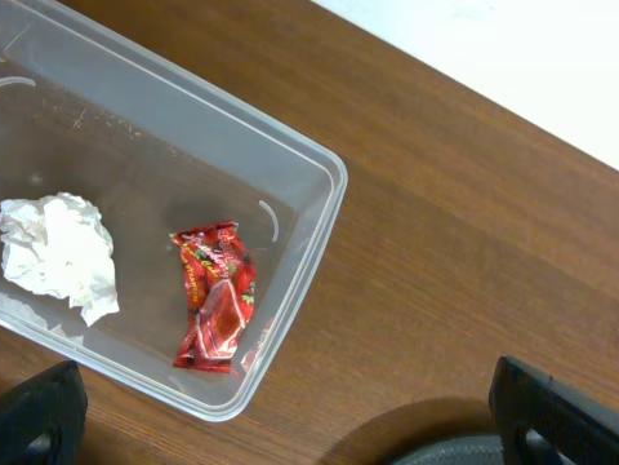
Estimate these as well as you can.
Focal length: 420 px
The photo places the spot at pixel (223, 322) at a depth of 30.4 centimetres.
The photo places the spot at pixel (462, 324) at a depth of 39.1 centimetres.
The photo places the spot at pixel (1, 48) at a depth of 33.1 centimetres.
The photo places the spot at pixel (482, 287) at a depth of 40.7 centimetres.
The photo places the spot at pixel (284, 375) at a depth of 34.0 centimetres.
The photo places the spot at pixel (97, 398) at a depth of 30.2 centimetres.
